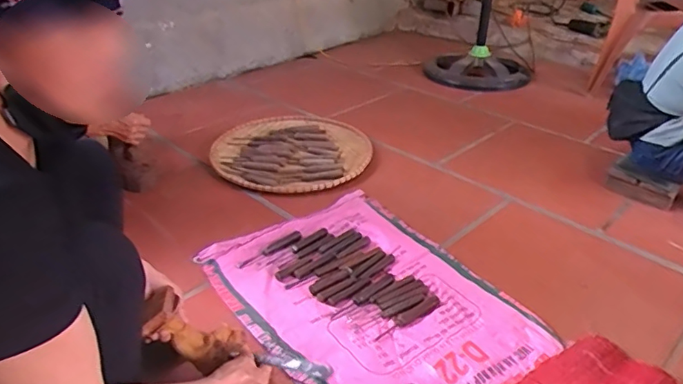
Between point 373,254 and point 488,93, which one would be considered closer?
point 373,254

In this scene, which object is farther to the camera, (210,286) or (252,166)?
(252,166)

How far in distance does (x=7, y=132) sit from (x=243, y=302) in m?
0.60

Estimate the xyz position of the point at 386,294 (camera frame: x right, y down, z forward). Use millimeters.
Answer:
(95, 215, 1098)

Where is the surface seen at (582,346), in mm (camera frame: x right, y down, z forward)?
(450, 288, 978)

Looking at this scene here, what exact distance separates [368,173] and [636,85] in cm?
77.1

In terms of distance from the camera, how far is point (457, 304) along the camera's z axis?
3.563 ft

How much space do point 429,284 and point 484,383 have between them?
0.867 feet

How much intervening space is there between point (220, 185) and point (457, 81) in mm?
1355

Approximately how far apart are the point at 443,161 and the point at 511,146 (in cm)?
24.1

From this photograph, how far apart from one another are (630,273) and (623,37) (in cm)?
123.2

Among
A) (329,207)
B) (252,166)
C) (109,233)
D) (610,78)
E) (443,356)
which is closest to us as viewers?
(109,233)

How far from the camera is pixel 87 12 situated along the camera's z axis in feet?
1.71

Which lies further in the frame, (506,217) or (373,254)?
(506,217)

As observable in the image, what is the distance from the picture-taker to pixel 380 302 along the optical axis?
1081 millimetres

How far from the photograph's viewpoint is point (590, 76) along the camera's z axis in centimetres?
212.5

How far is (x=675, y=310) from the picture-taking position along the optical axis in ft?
3.55

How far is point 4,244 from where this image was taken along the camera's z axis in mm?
483

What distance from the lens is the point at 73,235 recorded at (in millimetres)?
533

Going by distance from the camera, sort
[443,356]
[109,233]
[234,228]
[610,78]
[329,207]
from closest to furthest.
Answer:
[109,233] < [443,356] < [234,228] < [329,207] < [610,78]

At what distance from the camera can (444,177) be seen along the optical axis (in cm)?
155.1

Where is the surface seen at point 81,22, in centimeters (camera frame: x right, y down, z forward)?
(-26.6, -17.3, 53.6)

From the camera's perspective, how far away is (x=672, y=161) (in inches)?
52.88
